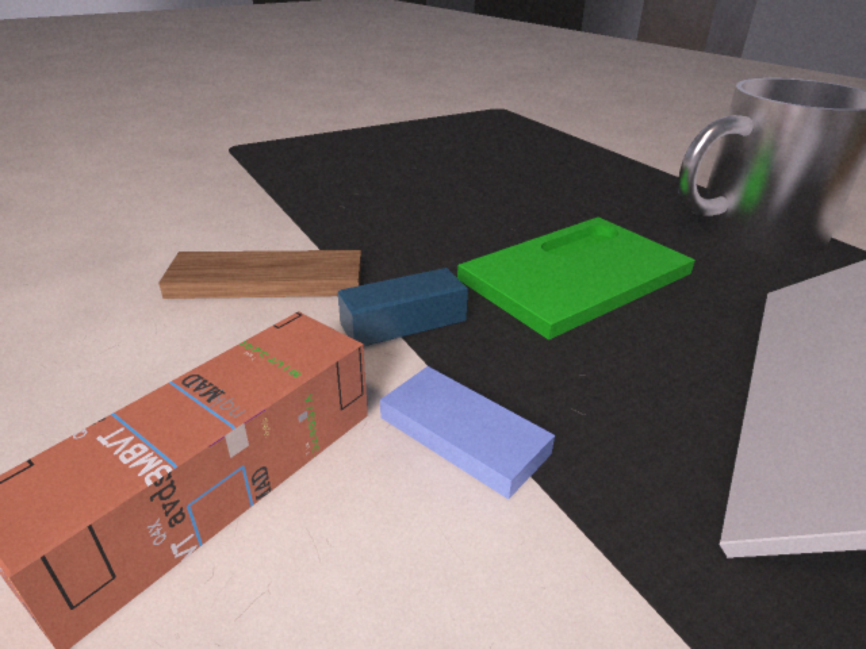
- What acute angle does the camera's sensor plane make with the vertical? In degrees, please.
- 34 degrees
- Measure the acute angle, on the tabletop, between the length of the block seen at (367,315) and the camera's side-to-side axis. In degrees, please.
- 25 degrees
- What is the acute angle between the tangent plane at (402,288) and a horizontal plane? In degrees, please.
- 0 degrees
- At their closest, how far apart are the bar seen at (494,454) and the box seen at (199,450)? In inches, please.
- 0.2 inches
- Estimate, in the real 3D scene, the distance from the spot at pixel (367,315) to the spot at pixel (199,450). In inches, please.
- 4.2 inches
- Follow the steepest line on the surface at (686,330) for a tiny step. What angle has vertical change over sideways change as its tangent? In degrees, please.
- 0 degrees
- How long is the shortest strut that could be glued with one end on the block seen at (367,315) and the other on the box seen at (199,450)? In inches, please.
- 1.1 inches
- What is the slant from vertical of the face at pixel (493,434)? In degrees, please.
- 90 degrees
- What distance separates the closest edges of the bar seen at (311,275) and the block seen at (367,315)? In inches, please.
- 0.9 inches
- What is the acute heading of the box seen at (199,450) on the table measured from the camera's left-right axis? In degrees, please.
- 52 degrees
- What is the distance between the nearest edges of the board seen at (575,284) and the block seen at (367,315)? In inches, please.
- 0.8 inches
